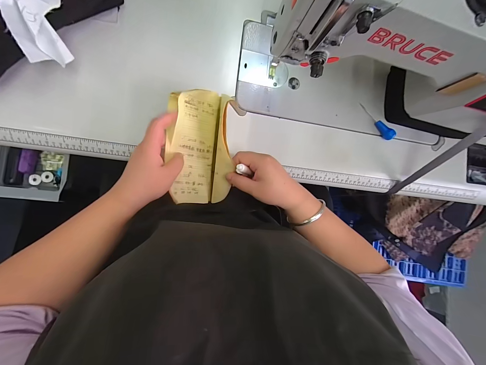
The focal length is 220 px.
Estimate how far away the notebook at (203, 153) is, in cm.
35.2
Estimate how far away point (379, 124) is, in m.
0.449
